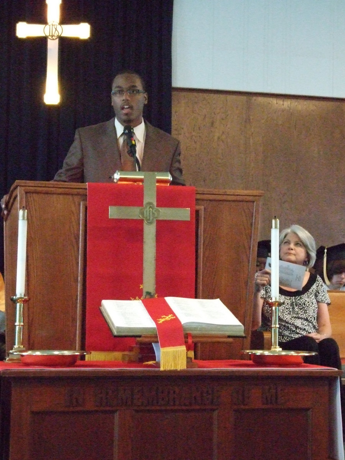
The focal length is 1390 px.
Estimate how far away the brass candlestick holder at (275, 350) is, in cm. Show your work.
Endpoints: (272, 299), (312, 356)
Real size ≈ 23.6 cm
Size in pixels = √((312 - 272)² + (356 - 299)²) = 70 px
Distance = focal length · real size / size in pixels = 1390 · 23.6 / 70 = 468.6 cm
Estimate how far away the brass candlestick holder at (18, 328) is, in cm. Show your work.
Endpoints: (20, 296), (15, 361)
Real size ≈ 22.0 cm
Size in pixels = √((20 - 15)² + (361 - 296)²) = 65 px
Distance = focal length · real size / size in pixels = 1390 · 22.0 / 65 = 470.5 cm
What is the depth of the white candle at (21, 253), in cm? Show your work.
Endpoints: (23, 209), (20, 296)
Real size ≈ 30.0 cm
Size in pixels = √((23 - 20)² + (296 - 209)²) = 87 px
Distance = focal length · real size / size in pixels = 1390 · 30.0 / 87 = 479.3 cm
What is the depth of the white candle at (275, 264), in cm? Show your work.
Endpoints: (275, 218), (274, 301)
Real size ≈ 29.7 cm
Size in pixels = √((275 - 274)² + (301 - 218)²) = 83 px
Distance = focal length · real size / size in pixels = 1390 · 29.7 / 83 = 497.4 cm
